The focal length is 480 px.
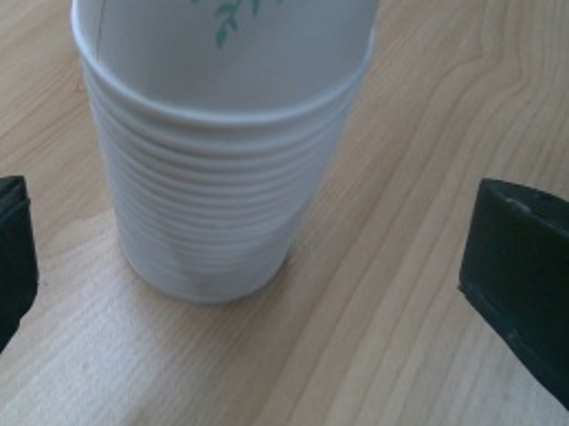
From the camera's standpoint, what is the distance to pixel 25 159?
0.20 m

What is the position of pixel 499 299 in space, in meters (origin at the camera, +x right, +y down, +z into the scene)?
(0.036, 0.015, 0.087)

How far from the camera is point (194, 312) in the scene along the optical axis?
18.3cm

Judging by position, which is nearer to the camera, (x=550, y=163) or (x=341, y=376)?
(x=341, y=376)

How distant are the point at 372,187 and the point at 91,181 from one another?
0.13m

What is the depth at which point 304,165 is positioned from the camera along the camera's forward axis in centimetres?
12.6

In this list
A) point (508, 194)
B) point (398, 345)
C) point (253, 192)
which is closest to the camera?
point (508, 194)

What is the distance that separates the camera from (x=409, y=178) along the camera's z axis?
0.24 metres

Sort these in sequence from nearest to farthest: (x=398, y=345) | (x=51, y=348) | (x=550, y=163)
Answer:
1. (x=51, y=348)
2. (x=398, y=345)
3. (x=550, y=163)

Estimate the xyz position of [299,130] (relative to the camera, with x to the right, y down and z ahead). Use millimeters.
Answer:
(3, -19, 110)

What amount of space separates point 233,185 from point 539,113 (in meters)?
0.23

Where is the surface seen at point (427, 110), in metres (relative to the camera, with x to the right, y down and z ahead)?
(0.075, -0.055, 0.265)

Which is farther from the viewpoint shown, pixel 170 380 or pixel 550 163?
pixel 550 163

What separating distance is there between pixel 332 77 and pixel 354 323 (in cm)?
11.6

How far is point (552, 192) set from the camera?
251mm

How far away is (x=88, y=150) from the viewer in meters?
0.21

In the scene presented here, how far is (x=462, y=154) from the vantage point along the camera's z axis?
252 mm

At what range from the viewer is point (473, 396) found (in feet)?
0.62

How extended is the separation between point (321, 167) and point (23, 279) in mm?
87

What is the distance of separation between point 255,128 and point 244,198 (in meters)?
0.03

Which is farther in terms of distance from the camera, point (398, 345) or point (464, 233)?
point (464, 233)

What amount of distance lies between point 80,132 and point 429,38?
212 mm

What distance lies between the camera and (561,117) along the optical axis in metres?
0.28
